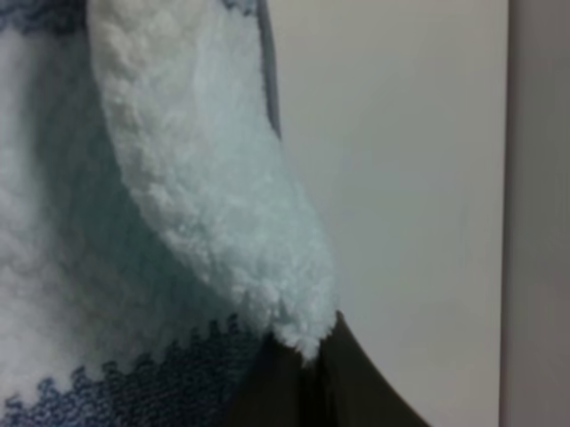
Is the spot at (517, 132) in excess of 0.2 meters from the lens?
yep
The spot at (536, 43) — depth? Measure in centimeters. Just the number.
27.8
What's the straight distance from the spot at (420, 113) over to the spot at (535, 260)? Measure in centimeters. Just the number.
10.3
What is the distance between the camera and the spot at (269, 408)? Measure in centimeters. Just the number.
8.4
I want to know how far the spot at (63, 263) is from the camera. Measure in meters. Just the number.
0.132
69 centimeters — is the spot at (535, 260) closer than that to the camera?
yep
